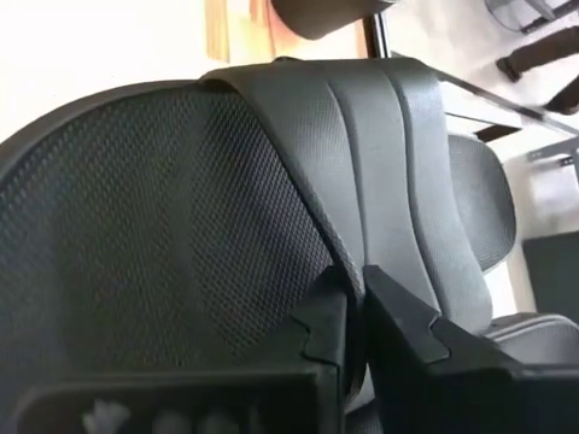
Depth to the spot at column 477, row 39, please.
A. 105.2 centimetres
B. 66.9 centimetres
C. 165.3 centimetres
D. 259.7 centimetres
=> D. 259.7 centimetres
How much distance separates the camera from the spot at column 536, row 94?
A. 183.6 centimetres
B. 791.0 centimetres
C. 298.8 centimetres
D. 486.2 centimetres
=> C. 298.8 centimetres
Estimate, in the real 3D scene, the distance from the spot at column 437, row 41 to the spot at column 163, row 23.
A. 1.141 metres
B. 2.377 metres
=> B. 2.377 metres
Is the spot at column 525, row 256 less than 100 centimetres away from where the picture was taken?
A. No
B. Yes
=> A. No
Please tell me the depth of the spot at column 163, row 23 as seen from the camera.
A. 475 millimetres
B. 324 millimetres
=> B. 324 millimetres
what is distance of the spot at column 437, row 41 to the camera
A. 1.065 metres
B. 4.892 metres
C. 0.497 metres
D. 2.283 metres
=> D. 2.283 metres
